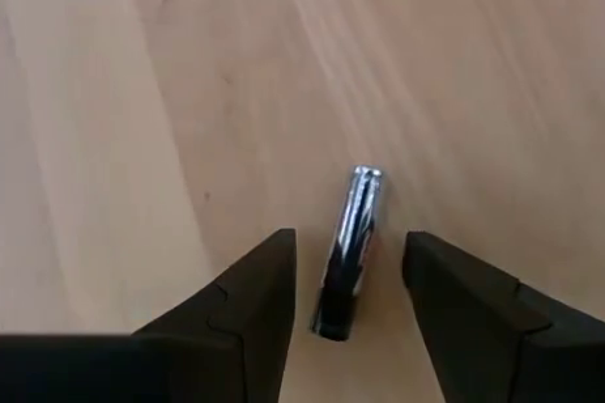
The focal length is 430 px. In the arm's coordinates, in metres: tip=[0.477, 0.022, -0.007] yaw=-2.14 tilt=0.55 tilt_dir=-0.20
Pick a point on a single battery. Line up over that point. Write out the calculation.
Single battery: pixel (348, 253)
Where the gripper would land: (361, 245)
Offset right in the picture ≈ -0.001 m
Offset up in the picture ≈ -0.002 m
Picture right, in the arm's axes = (cos(yaw), sin(yaw)) = (cos(-2.14), sin(-2.14)) = (-0.539, -0.842)
Picture up, in the arm's axes = (-sin(yaw), cos(yaw)) = (0.842, -0.539)
Move = offset right * picture right + offset up * picture up = -0.001 * (-0.539, -0.842) + (-0.002) * (0.842, -0.539) = (-0.001, 0.002) m
New position = tip + move = (0.477, 0.022) + (-0.001, 0.002) = (0.476, 0.024) m
Length of the move = sqrt((-0.001)^2 + 0.002^2) = 0.002 m
Lined up before the move (within 0.02 m)? 0.002 < 0.02, so yes
